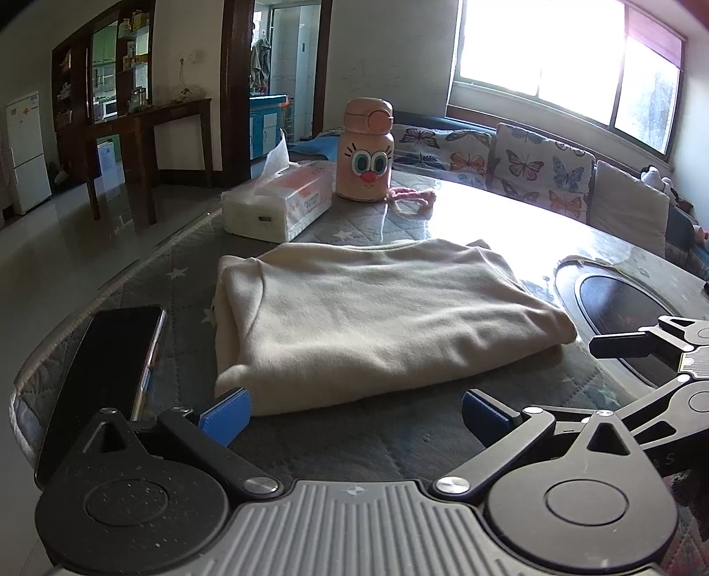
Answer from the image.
From where the camera sits, does the butterfly-print sofa near x=531, y=173 lie nearer than the round quilted table near x=354, y=443? (yes/no)
Answer:
no
Out of the pink cartoon bottle near x=365, y=150 and the cream garment near x=372, y=319, which one is the farther away?
Answer:
the pink cartoon bottle
the depth at the black phone near x=106, y=367 in centimeters?
Answer:
18.0 cm
Depth of pixel x=189, y=80 from the viewer in centimeters?
Answer:
186.7 cm
What is the depth value of the tissue pack near x=278, y=199 in centimeters?
Answer:
30.8 cm
